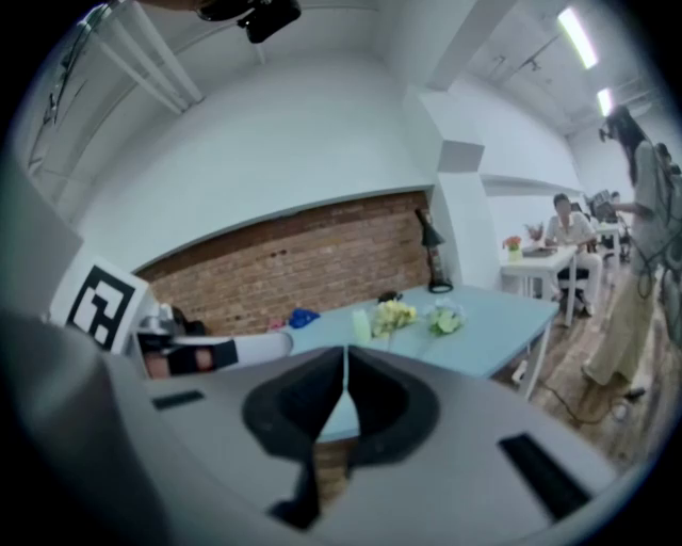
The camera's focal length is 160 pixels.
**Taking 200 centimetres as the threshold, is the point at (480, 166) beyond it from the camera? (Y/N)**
N

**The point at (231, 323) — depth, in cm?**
around 97.6 centimetres

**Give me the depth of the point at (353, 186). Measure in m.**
around 0.884 metres

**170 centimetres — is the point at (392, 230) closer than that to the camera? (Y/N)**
Y

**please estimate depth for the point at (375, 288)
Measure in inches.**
around 41.3 inches

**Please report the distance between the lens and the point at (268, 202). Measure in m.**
around 0.846 metres

